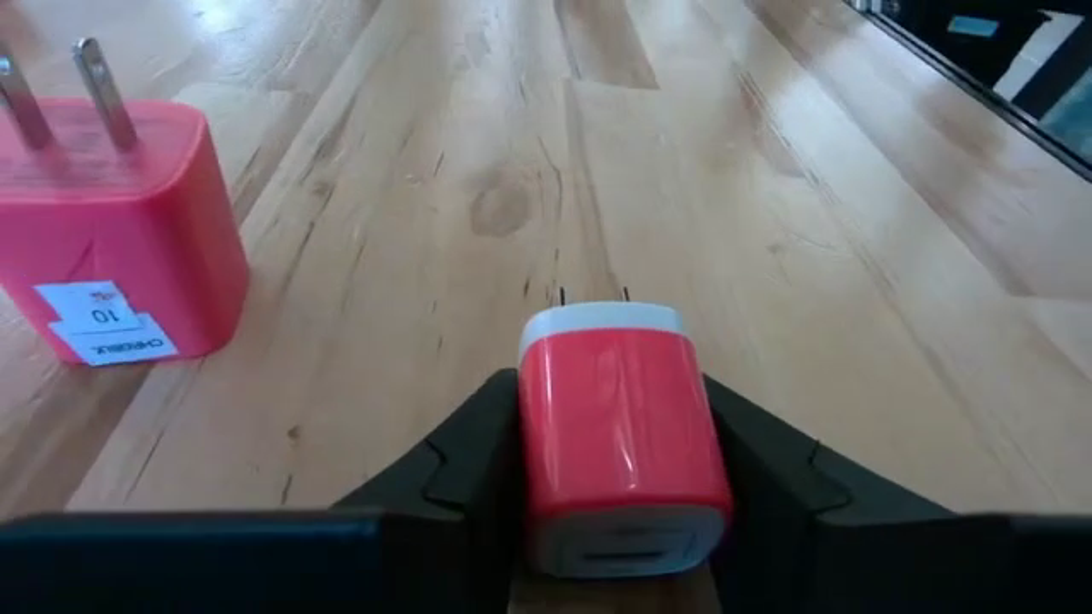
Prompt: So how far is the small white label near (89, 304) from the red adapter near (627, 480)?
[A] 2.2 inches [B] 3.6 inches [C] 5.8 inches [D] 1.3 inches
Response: [B] 3.6 inches

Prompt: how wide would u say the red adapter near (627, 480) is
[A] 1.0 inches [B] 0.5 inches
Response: [A] 1.0 inches

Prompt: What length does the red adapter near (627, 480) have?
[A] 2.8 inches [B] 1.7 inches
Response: [B] 1.7 inches

